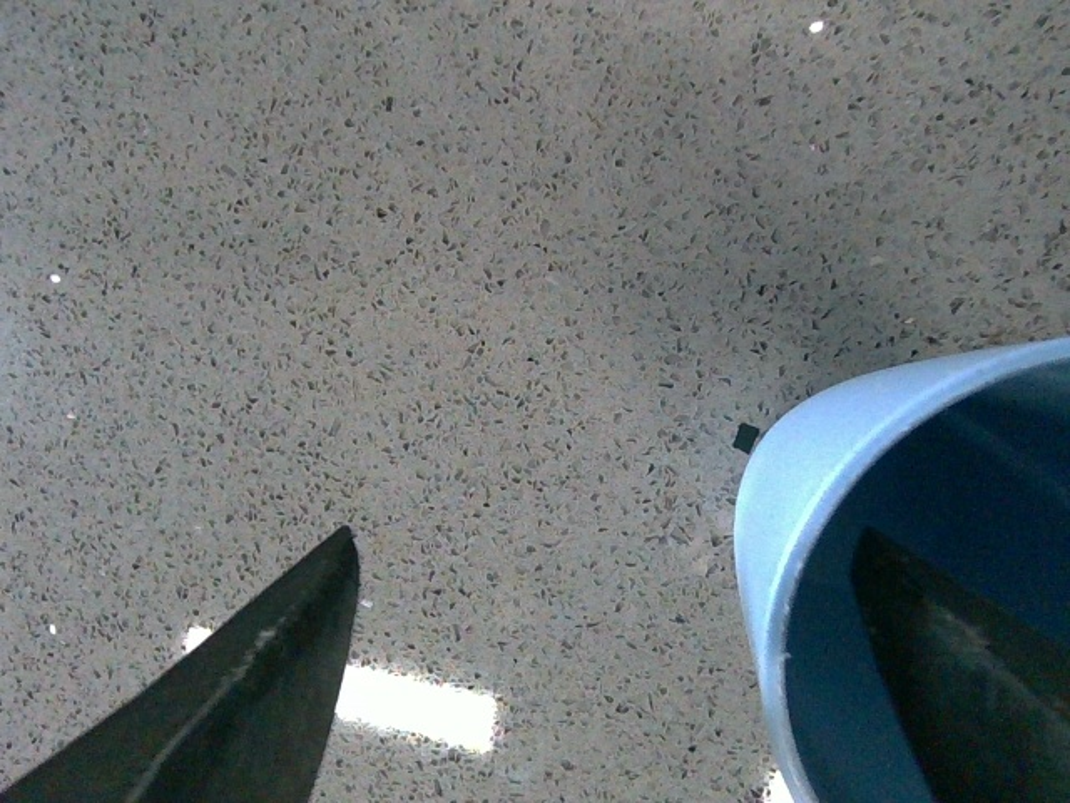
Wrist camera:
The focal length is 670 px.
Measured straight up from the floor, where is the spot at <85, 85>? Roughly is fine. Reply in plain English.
It's 0 in up.

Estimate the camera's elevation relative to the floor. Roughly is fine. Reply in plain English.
It's 7 in up.

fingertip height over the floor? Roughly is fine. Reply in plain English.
The drop is 3 in.

